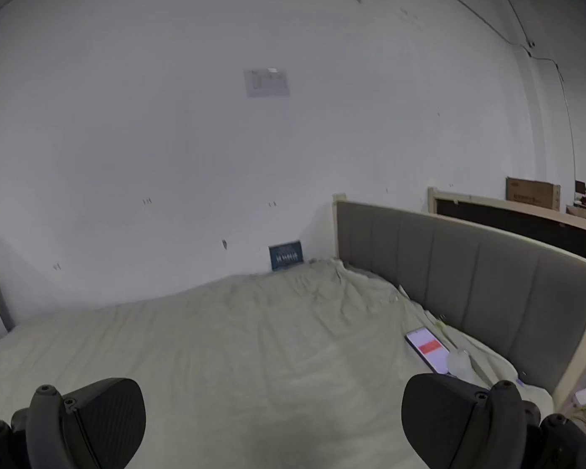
Input: Estimate the distance between the camera and the spot at pixel (453, 323). Measure in centimeters.
Output: 54.4
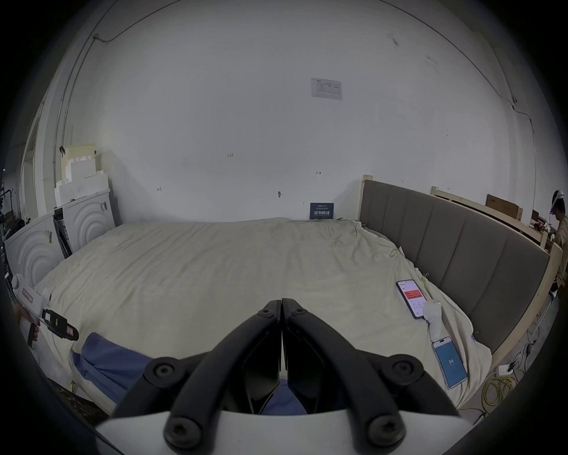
Input: Estimate the distance between the camera and the spot at pixel (360, 231). Measure in centimeters.
Output: 87.4
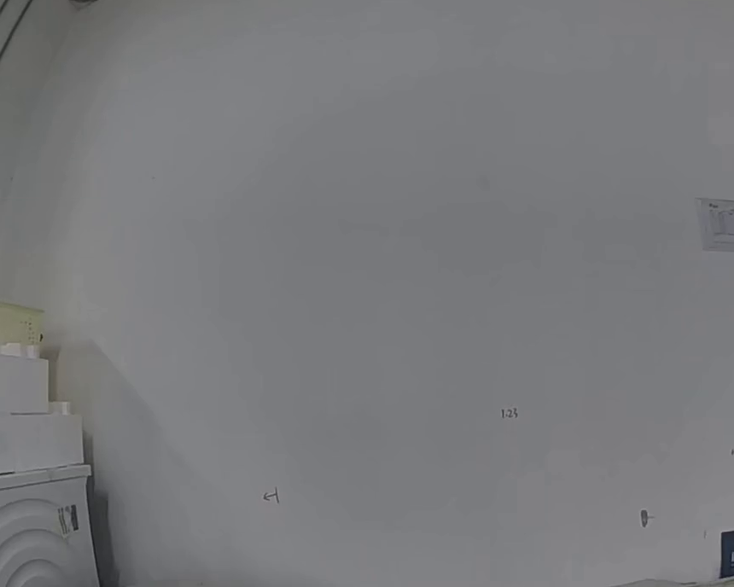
Input: Estimate the distance between the camera and the spot at pixel (86, 549). Measure in centimeters.
Output: 117.4
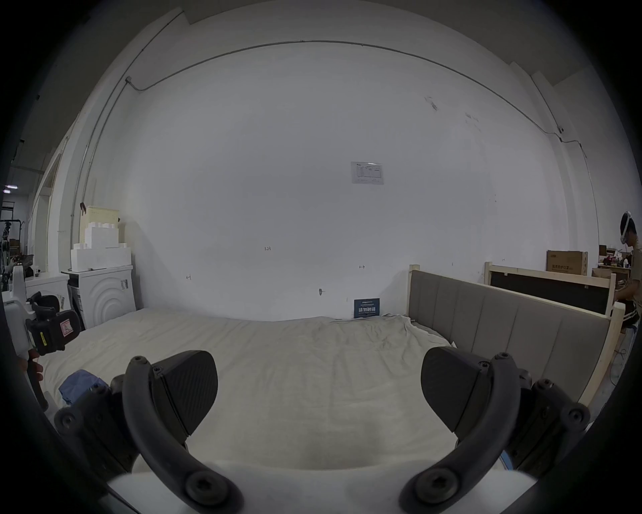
Input: Estimate the distance between the camera and the spot at pixel (174, 289). Measure in centimeters.
Output: 118.8
